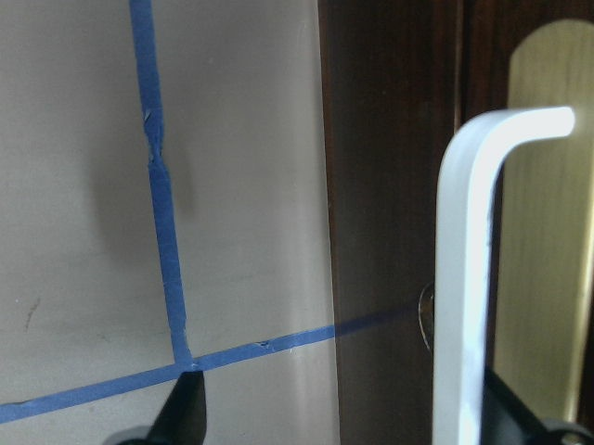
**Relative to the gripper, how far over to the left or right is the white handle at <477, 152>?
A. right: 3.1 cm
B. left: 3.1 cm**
A

